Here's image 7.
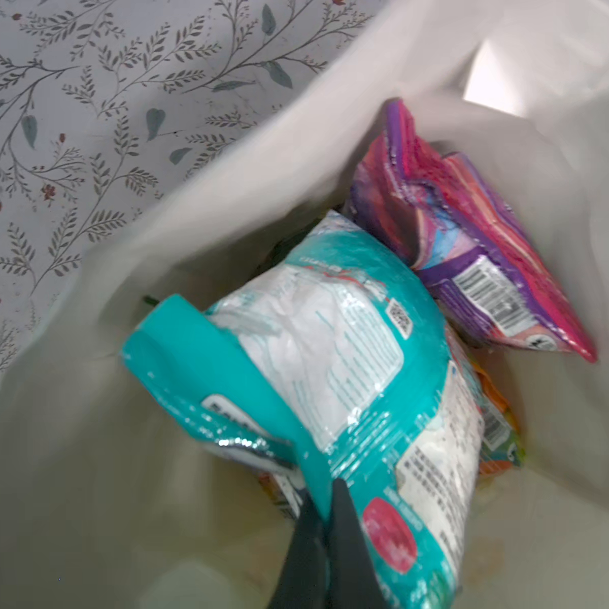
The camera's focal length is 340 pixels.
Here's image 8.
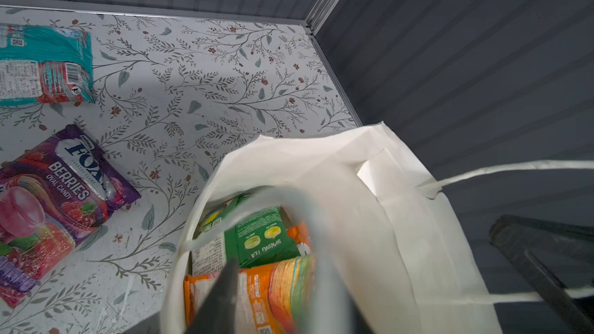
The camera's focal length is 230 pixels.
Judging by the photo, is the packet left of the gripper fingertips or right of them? left
